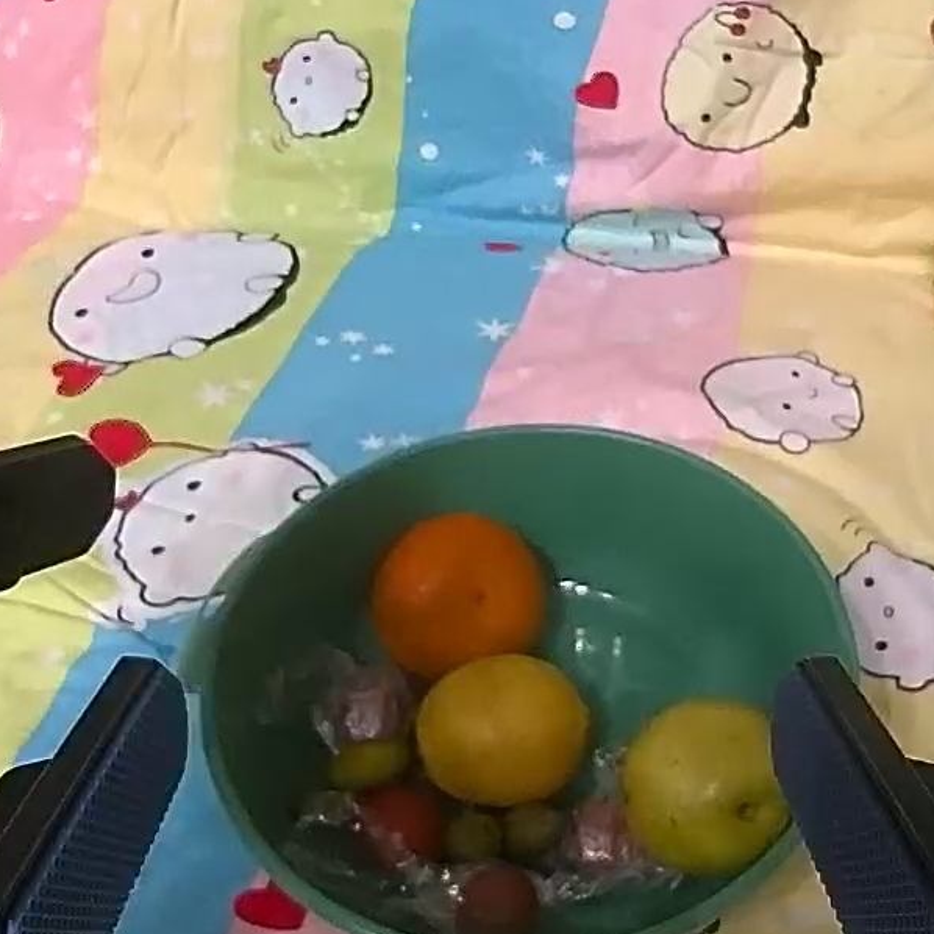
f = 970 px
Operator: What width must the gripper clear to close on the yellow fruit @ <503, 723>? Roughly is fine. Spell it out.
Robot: six centimetres
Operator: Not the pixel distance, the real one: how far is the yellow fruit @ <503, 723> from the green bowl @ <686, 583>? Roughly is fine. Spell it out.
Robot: ten centimetres
